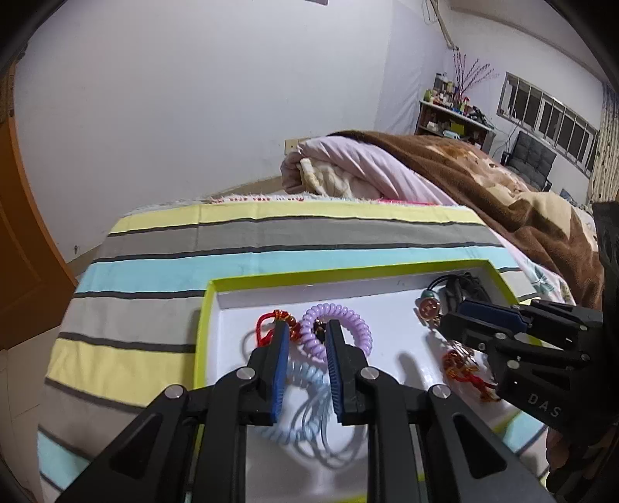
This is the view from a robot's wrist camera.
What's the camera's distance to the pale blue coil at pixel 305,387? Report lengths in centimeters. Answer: 13.9
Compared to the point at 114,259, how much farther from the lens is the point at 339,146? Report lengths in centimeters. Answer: 31.4
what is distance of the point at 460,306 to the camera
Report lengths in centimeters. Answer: 15.6
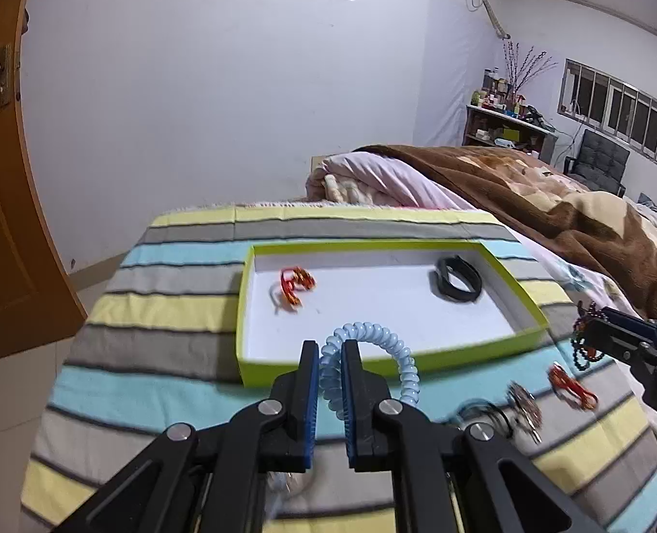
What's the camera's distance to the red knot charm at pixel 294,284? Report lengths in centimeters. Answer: 30.0
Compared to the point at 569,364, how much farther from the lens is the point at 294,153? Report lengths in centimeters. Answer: 114.8
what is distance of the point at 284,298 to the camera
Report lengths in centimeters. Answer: 28.4
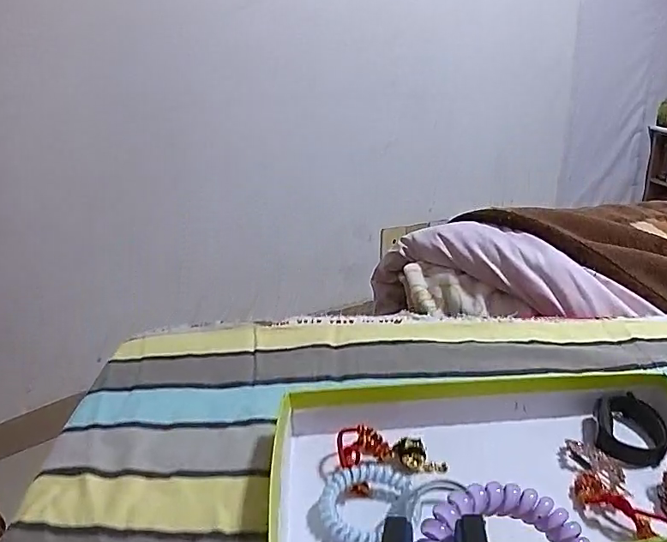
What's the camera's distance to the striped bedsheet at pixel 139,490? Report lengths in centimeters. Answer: 28.8
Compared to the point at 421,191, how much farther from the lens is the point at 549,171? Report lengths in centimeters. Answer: 26.2
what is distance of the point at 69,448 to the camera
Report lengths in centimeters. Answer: 33.0
